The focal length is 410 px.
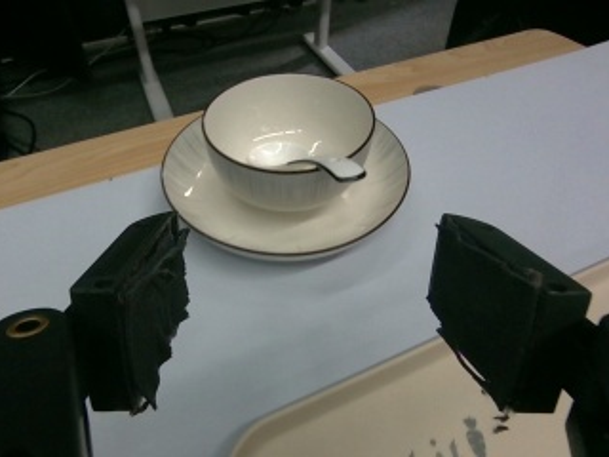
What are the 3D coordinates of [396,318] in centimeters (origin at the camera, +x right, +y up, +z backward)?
(5.6, -5.5, -25.8)

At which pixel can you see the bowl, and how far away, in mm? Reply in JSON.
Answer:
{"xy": [290, 138], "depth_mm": 320}

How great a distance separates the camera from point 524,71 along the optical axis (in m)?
0.468

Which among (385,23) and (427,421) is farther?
(385,23)

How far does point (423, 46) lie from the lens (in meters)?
1.887

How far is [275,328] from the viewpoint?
0.250 meters

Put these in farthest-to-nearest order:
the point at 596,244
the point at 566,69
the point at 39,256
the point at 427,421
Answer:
the point at 566,69 > the point at 596,244 > the point at 39,256 > the point at 427,421

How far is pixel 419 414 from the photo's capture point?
217 mm

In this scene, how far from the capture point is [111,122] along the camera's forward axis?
1.487 metres

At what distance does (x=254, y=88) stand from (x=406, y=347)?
207mm

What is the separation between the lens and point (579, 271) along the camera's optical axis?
27.7cm

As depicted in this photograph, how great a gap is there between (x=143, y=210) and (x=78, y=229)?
4.9 centimetres

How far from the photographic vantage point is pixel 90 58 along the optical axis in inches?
69.43

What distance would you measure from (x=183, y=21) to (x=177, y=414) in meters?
1.988

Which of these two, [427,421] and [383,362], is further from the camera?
[383,362]

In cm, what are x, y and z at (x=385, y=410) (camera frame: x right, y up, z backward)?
(4.1, -9.4, -21.7)

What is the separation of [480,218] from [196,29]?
6.759 feet

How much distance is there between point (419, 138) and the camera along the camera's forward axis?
1.251ft
